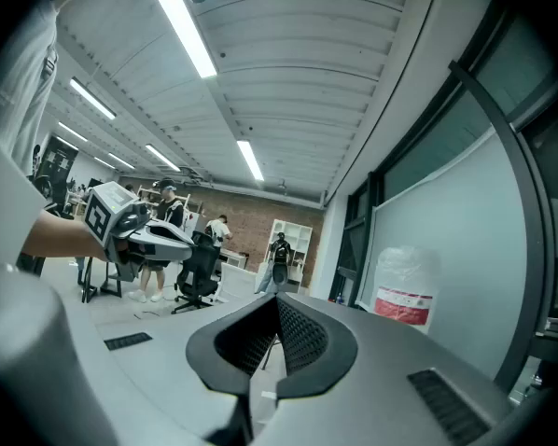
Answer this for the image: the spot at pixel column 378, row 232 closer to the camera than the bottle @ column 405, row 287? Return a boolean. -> false
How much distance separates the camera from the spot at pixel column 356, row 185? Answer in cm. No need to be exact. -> 239 centimetres
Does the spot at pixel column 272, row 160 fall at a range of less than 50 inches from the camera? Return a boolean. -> false
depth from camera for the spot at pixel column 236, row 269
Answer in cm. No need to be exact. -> 151 centimetres
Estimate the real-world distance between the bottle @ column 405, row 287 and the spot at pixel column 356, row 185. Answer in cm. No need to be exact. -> 248 centimetres
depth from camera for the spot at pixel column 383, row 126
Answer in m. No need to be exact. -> 1.13 metres
